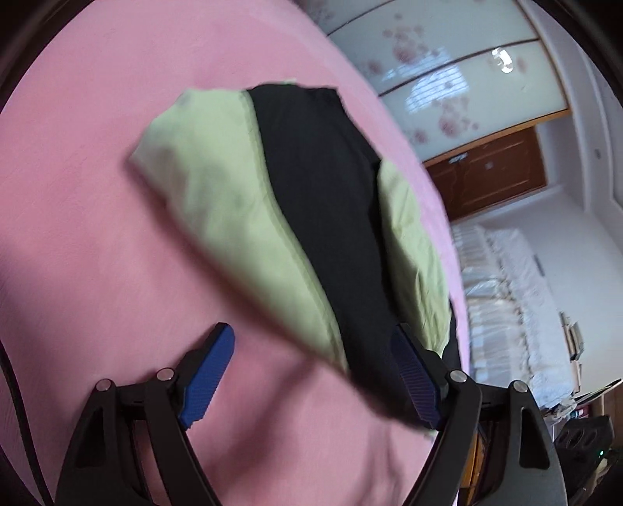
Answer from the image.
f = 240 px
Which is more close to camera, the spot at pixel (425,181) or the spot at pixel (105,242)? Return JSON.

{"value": "spot at pixel (105,242)"}

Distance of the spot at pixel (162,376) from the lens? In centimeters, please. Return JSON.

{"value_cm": 6.7}

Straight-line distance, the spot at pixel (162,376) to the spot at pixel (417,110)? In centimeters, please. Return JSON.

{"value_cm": 211.8}

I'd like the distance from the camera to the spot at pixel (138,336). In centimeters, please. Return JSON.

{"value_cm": 7.7}

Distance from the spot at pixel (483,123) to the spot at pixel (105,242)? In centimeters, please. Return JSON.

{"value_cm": 228.0}

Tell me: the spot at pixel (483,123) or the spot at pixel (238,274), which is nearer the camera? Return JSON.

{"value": "spot at pixel (238,274)"}

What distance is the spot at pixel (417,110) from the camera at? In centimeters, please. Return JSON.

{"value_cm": 151.0}

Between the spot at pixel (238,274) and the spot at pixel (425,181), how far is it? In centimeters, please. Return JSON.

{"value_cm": 125.6}

